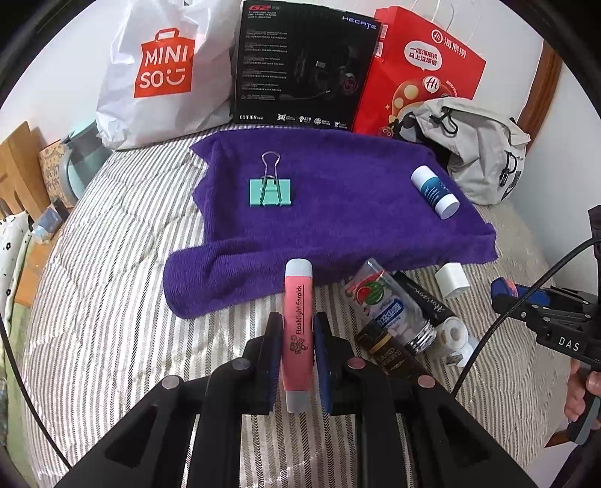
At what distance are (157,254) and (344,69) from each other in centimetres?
37.1

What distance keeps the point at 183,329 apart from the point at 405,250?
18.9 cm

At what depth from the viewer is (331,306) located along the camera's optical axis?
0.181 meters

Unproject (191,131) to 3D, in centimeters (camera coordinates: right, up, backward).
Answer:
(-16.6, 20.2, -29.4)

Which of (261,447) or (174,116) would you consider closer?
(261,447)

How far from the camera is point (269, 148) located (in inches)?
10.78

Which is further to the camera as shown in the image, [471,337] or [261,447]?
[471,337]

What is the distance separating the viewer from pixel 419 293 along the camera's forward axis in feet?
0.607

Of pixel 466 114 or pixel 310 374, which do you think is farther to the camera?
pixel 466 114

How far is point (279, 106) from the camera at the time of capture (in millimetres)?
320

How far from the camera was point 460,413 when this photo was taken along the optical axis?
0.146 feet

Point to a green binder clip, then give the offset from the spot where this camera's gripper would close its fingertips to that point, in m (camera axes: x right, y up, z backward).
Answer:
(269,192), offset (-0.027, 0.104, -0.093)

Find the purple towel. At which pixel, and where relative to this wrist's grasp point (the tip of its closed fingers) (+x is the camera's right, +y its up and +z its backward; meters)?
(338, 218), offset (0.043, 0.078, -0.102)

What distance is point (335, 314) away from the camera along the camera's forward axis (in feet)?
0.581

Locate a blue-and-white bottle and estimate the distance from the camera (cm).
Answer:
[435,192], 25.4 cm

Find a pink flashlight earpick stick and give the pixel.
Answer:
(298, 319)

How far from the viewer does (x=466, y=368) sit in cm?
14.7

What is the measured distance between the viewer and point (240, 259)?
15.0 cm

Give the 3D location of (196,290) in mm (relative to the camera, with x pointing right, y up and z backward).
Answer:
(-66, -20, -141)

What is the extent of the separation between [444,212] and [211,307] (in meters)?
0.286

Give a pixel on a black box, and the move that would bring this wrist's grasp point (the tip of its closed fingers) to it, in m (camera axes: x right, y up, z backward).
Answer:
[304, 64], offset (0.012, 0.338, -0.129)

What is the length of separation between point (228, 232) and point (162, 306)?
81 mm
